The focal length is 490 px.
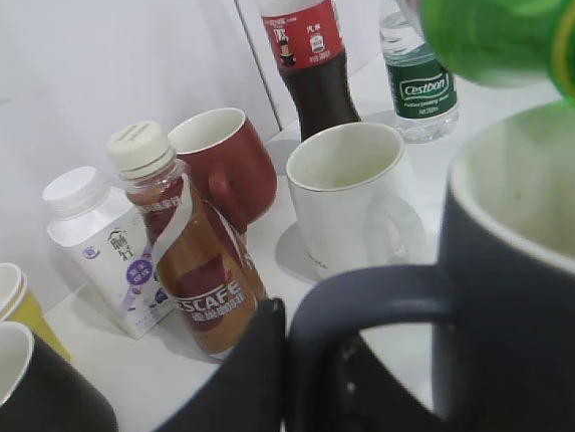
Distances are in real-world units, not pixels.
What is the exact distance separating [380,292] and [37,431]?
9.44 inches

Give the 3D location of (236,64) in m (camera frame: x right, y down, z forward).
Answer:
(-0.055, -0.163, 0.529)

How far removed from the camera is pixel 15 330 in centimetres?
28.2

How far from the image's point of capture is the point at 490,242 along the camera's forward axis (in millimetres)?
75

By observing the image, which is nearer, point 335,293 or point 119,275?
point 335,293

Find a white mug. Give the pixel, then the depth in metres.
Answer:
(353,195), 0.299 metres

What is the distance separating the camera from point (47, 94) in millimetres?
399

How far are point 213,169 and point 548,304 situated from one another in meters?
0.351

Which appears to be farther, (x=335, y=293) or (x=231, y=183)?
(x=231, y=183)

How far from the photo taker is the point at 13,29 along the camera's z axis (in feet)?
1.222

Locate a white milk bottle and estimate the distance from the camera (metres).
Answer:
(102, 245), 0.335 metres

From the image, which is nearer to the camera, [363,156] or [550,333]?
[550,333]

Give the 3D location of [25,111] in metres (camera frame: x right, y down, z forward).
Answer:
(-0.206, -0.083, 0.390)

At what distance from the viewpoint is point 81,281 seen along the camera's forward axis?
1.482 feet

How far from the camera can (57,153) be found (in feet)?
1.359

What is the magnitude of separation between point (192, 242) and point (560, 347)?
231 millimetres

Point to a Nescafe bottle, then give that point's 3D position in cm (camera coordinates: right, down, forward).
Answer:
[193, 252], at (-5.4, 2.1, 28.3)

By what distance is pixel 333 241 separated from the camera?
323 millimetres

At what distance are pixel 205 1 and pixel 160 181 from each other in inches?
11.52

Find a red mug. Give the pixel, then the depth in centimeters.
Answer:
(223, 161), 40.8 centimeters

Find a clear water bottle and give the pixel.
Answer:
(418,91)

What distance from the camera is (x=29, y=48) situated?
1.257 feet

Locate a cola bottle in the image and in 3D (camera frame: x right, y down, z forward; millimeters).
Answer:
(313, 61), at (22, -128, 408)
